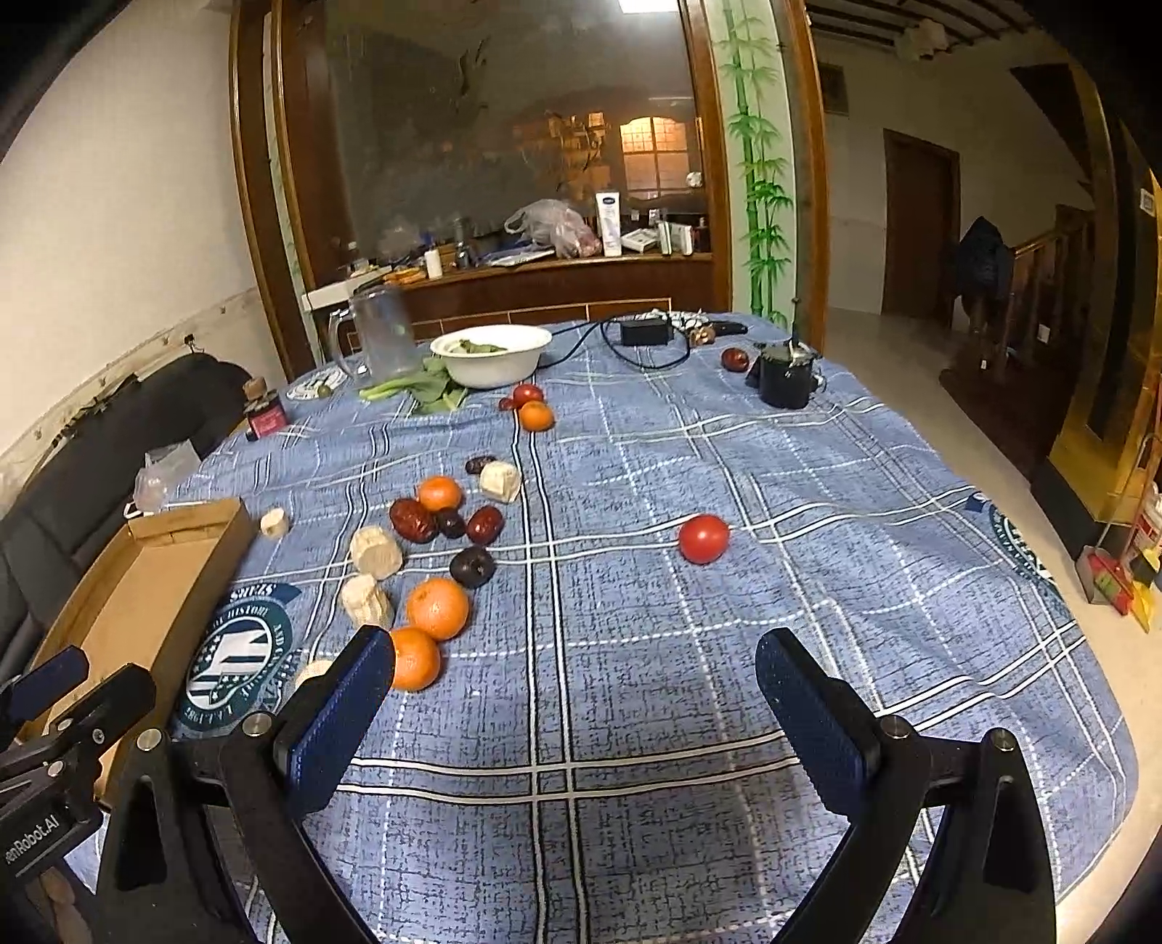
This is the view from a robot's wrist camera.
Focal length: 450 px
**Nearer to camera: the lone tomato near (702,537), or the orange near (413,657)? Reply in plain English.**
It looks like the orange is nearer.

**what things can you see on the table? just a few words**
oranges, tomatoes, dates, a white bowl, leafy greens, a clear jug

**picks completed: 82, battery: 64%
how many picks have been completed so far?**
82 picks have been completed.

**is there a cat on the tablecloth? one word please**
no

**Does the lone tomato near (702,537) fit in 0.6 inches of space side to side? (yes/no)**
no

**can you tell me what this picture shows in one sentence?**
a gripper reaches over a table with a blue plaid cloth, with fruit, a white bowl and a few other bits scattered across it.

